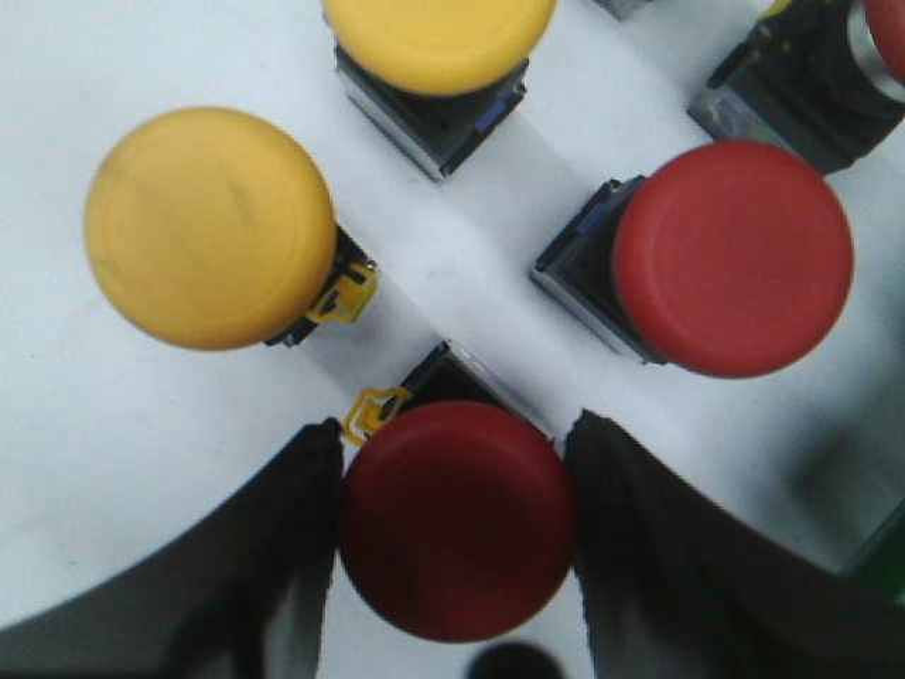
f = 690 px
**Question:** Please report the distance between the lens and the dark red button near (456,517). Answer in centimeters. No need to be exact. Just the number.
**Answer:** 11

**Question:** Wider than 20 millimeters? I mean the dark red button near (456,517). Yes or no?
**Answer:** Yes

